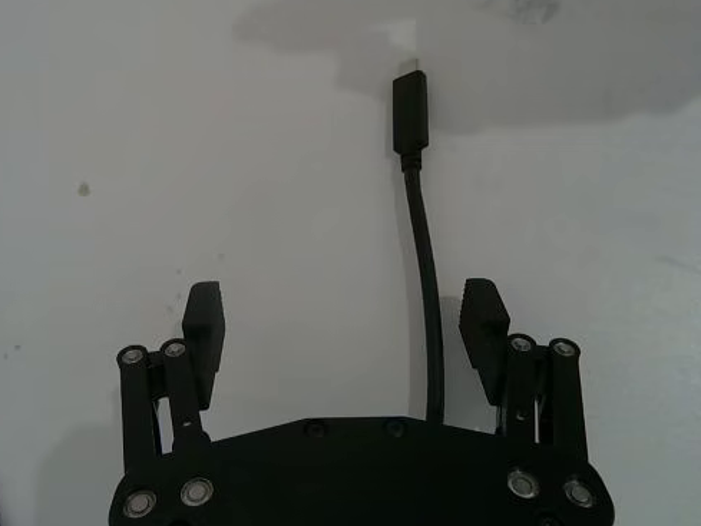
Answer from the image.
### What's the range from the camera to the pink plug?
Pink plug not visible

### Give a pixel on a plug, and its distance along the optical axis in cm.
[409, 115], 19.9 centimetres

